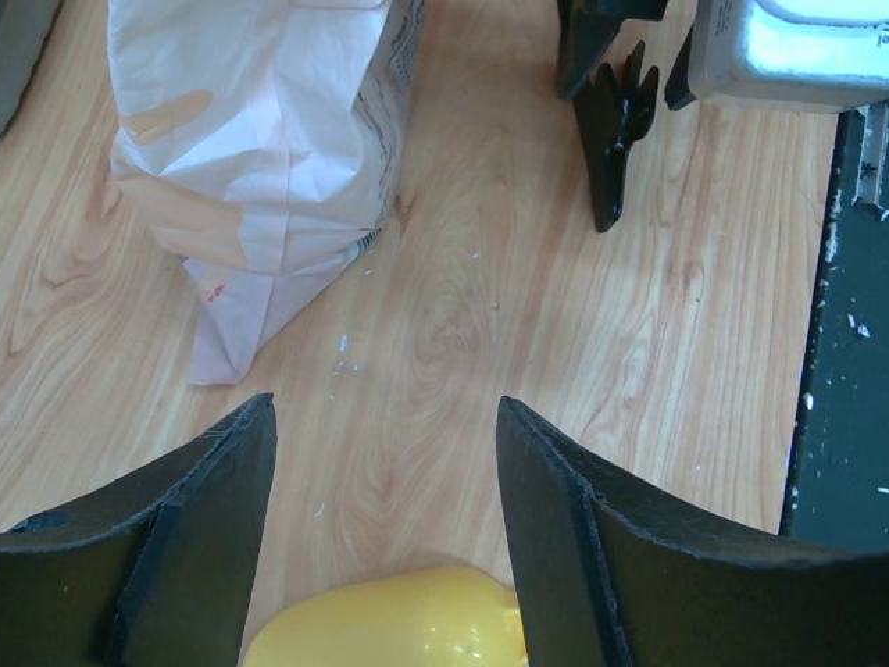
Query: If the yellow scoop at pixel (x=434, y=617) and the black clip at pixel (x=614, y=103) swapped places, on which side of the yellow scoop at pixel (x=434, y=617) would the black clip at pixel (x=614, y=103) then be in the image, left or right?
Result: Left
Query: In pixel coordinates with the origin at the top-left and y increasing downward, which has the smaller y value: the black clip at pixel (x=614, y=103) or the yellow scoop at pixel (x=434, y=617)?
Result: The black clip
Query: A point further along the ray from the black clip at pixel (x=614, y=103) past the yellow scoop at pixel (x=434, y=617) lies on which side of the yellow scoop at pixel (x=434, y=617), left or right?
Result: Left
